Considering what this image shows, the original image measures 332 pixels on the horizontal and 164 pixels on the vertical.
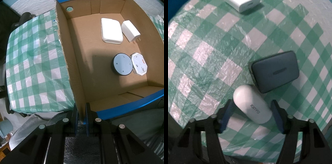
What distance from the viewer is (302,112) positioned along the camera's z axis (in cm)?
14.7

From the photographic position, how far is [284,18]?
103mm

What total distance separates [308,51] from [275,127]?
180mm

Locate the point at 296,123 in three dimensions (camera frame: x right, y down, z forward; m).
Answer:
(0.047, 0.043, 0.061)

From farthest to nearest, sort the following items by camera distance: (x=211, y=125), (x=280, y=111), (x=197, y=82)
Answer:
1. (x=197, y=82)
2. (x=280, y=111)
3. (x=211, y=125)

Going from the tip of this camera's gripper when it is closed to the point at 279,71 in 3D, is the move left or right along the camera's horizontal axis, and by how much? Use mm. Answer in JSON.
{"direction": "right", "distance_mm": 32}

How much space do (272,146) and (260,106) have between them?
0.495 feet

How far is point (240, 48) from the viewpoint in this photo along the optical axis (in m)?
0.113

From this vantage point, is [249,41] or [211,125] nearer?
[211,125]

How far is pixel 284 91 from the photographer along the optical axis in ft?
0.438

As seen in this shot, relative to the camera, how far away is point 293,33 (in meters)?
0.112

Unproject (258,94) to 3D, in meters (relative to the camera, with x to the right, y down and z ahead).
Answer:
(0.012, 0.017, 0.110)

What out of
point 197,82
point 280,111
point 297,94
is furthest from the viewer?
point 297,94

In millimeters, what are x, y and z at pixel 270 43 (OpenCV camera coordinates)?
(33, -65, 116)

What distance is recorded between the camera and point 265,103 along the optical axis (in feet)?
0.365

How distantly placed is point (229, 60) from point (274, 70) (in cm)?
7.0

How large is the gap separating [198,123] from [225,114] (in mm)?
35

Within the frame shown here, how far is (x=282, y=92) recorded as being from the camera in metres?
0.134

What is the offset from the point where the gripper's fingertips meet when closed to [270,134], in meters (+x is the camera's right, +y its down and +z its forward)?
(0.043, 0.083, 0.013)

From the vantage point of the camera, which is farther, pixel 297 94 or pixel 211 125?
pixel 297 94

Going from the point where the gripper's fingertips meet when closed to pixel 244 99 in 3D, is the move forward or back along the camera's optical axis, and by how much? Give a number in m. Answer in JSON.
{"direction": "back", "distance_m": 0.028}

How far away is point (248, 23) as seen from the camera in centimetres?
10.5

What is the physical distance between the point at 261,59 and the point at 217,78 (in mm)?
74

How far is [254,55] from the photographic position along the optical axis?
4.64 inches

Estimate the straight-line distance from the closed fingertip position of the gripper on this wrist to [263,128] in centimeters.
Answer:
6.6

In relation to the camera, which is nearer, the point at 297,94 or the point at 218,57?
the point at 218,57

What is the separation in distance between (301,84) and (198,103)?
201 mm
